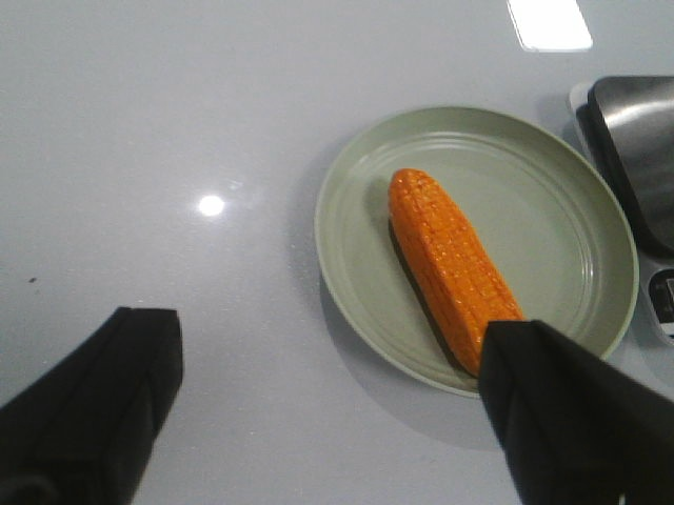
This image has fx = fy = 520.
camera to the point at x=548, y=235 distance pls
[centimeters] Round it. 34
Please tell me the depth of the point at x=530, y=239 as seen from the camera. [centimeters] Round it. 34
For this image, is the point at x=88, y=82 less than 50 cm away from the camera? Yep
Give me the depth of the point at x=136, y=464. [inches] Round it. 3
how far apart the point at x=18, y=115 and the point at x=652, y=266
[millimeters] 428
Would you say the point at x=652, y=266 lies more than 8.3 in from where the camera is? Yep
